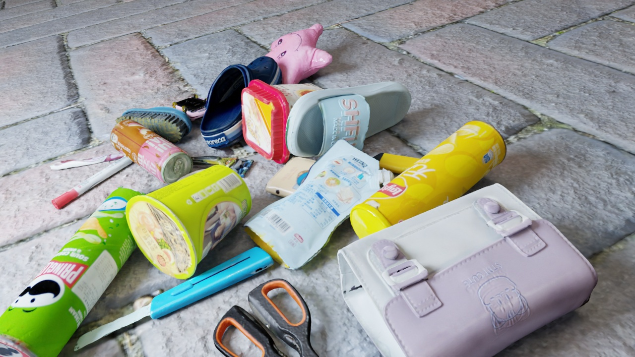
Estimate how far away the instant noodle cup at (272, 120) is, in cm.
72.8
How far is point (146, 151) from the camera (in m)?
0.693
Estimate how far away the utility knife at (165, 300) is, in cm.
50.9
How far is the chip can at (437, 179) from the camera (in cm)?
55.5
